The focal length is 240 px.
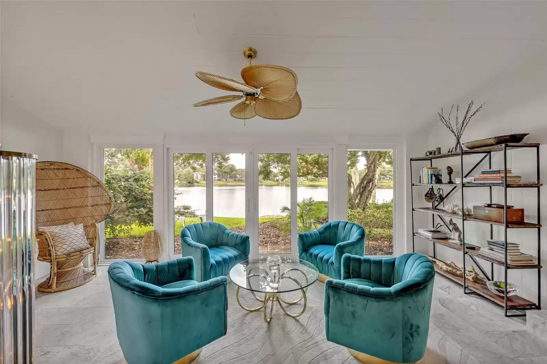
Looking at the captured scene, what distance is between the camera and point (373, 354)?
1.66 metres

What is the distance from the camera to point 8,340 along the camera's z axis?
88cm

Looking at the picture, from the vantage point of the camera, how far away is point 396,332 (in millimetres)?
1612

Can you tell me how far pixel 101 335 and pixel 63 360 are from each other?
30 cm

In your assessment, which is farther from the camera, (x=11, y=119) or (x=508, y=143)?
(x=11, y=119)

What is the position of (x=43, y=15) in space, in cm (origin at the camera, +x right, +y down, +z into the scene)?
(-176, -127, 183)

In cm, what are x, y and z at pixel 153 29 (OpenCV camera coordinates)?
(-97, -124, 194)

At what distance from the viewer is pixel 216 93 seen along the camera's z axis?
2.80 m

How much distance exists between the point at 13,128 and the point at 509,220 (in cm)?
554

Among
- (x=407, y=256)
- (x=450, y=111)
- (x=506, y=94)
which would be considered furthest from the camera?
(x=450, y=111)

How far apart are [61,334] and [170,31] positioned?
110 inches

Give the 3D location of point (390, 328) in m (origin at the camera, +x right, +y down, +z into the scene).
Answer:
(0.79, 0.99, 1.62)

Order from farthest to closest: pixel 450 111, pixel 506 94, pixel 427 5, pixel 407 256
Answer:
pixel 450 111 > pixel 506 94 > pixel 407 256 > pixel 427 5

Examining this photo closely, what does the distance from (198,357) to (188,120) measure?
279 cm

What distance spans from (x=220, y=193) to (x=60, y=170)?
2209 mm

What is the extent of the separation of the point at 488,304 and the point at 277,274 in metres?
2.32

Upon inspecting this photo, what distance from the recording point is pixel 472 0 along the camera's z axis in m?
1.74

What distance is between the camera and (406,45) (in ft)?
6.95

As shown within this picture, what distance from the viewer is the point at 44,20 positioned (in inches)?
73.2

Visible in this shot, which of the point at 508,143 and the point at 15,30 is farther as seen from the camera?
the point at 508,143

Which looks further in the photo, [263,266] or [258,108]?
[263,266]

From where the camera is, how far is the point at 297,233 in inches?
155

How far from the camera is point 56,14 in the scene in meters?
1.81
